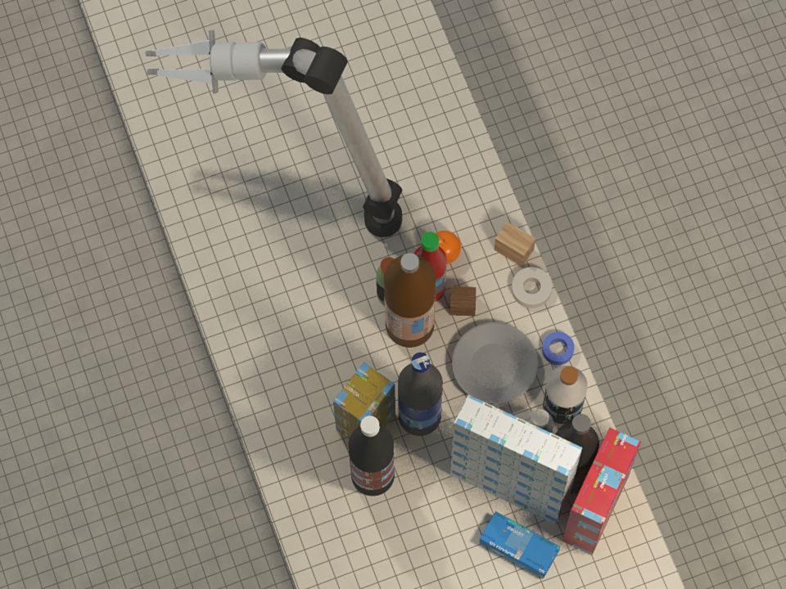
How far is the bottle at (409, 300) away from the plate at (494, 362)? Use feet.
0.9ft
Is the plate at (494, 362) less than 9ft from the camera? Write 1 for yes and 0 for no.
0
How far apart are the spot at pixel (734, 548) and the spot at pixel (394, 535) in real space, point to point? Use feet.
3.1ft
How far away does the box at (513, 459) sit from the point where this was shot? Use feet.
11.6ft
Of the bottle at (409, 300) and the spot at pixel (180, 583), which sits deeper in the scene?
The spot at pixel (180, 583)
